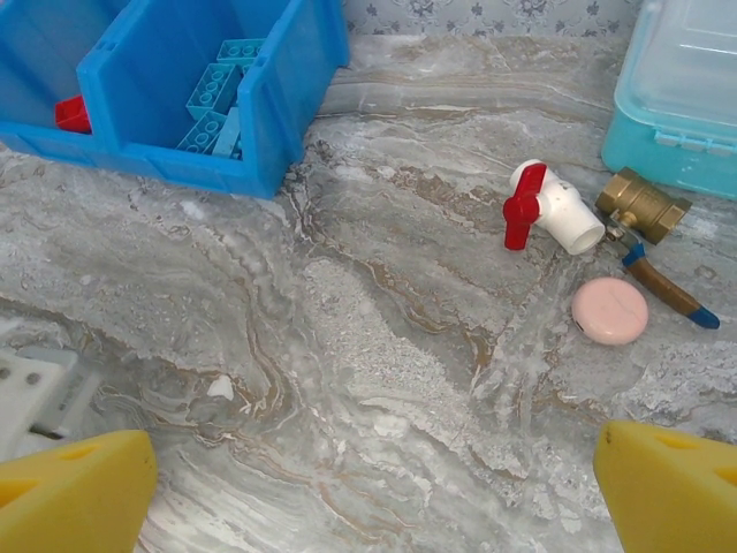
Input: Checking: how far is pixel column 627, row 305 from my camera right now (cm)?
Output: 31.1
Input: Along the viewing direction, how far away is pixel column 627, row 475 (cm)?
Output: 8.3
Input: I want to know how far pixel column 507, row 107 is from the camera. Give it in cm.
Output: 43.1
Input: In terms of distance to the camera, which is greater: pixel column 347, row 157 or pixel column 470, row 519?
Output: pixel column 347, row 157
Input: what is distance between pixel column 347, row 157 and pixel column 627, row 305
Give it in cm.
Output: 27.0
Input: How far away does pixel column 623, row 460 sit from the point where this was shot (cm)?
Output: 8.4
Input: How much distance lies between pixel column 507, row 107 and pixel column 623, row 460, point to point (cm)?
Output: 40.8
